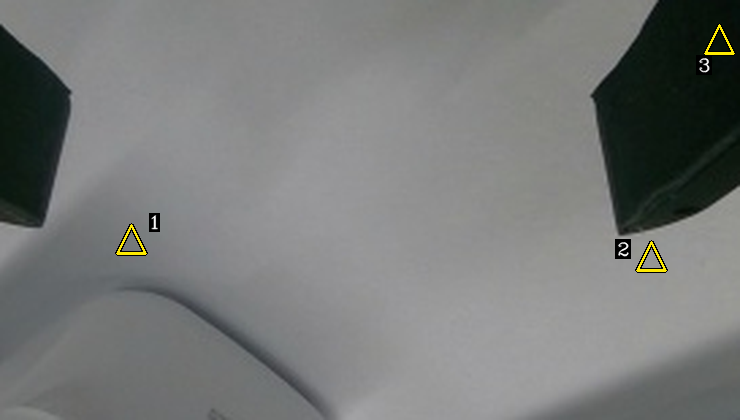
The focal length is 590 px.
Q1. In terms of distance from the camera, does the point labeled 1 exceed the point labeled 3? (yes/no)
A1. Yes.

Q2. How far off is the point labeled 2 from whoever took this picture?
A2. 15.7 centimeters.

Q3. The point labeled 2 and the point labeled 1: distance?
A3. 14.9 centimeters.

